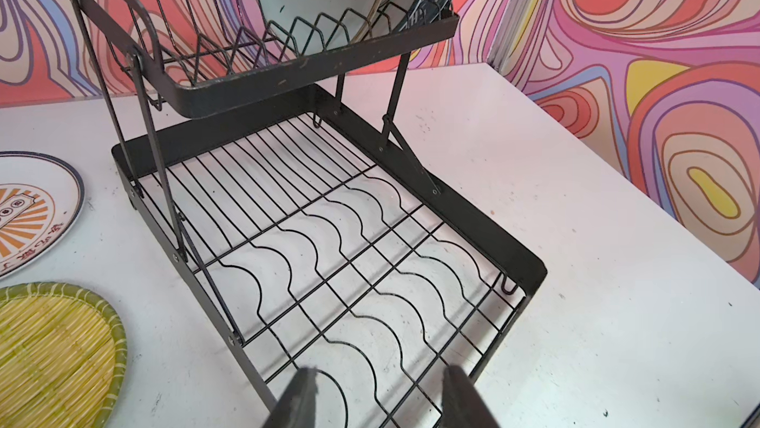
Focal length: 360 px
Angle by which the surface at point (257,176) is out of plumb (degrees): 88
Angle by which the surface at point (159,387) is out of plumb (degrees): 90
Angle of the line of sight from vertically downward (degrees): 43
